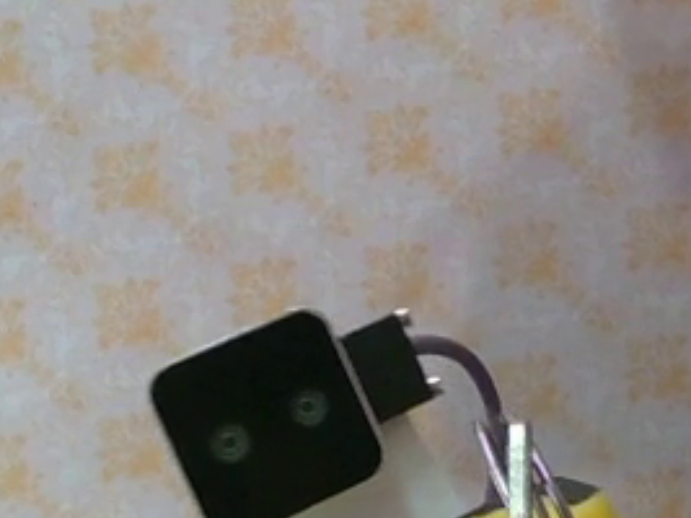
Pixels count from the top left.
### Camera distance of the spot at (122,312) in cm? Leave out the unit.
74.1

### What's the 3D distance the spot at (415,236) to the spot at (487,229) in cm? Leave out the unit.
5.1

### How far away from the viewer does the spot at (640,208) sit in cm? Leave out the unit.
69.8

